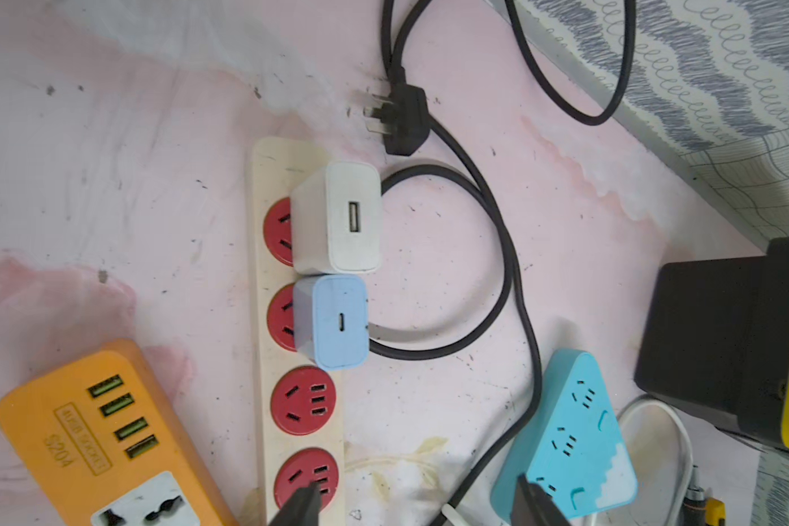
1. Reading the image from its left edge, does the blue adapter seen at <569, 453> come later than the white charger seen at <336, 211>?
Yes
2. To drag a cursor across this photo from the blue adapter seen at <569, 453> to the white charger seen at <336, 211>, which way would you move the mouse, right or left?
Left
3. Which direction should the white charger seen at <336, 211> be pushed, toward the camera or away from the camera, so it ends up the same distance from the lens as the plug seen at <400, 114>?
Away from the camera
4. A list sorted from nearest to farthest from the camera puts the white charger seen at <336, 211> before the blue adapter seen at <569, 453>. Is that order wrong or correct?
Correct
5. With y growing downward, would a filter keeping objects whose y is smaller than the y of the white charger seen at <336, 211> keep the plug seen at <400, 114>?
Yes
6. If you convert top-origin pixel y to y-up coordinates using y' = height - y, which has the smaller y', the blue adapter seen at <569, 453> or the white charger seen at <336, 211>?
The blue adapter
